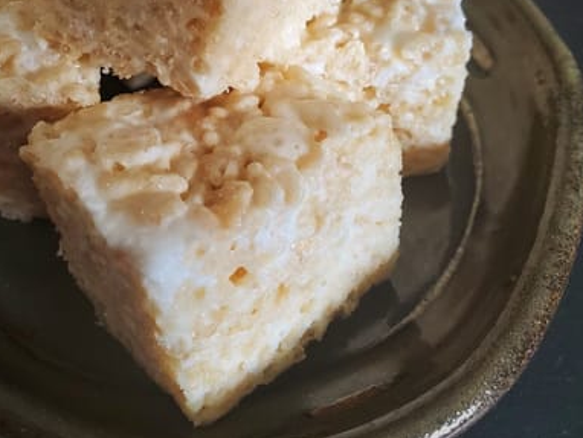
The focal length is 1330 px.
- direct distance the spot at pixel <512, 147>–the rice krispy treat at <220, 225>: 3.4 inches
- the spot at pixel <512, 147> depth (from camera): 11.5 inches
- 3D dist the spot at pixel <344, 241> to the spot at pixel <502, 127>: 2.3 inches
